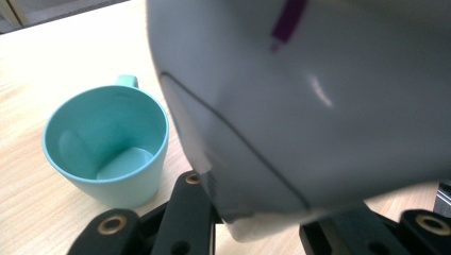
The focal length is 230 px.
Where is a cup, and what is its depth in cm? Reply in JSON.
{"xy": [106, 143], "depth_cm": 23.8}
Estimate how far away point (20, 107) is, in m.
0.27
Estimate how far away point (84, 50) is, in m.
0.34
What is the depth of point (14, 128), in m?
0.26
